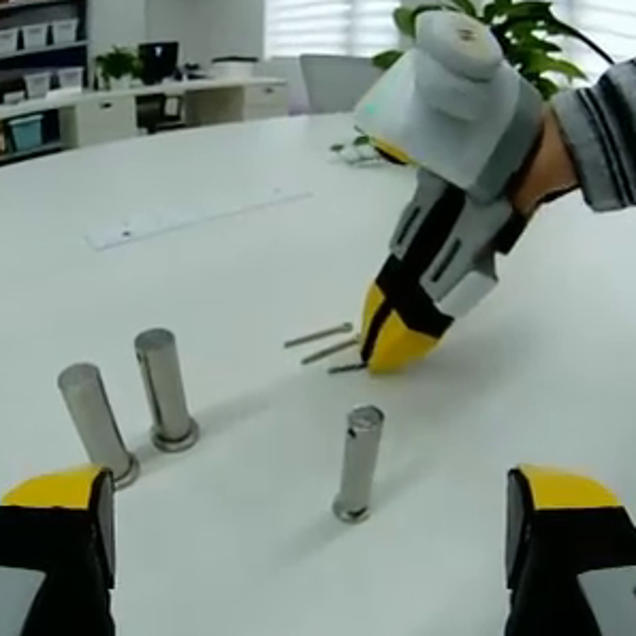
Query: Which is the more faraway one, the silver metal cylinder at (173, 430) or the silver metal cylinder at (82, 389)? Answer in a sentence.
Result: As for the silver metal cylinder at (173, 430) and the silver metal cylinder at (82, 389), the farther away is the silver metal cylinder at (173, 430).
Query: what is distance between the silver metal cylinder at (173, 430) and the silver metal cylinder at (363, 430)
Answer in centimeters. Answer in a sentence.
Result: The distance from the silver metal cylinder at (173, 430) to the silver metal cylinder at (363, 430) is 10.7 cm.
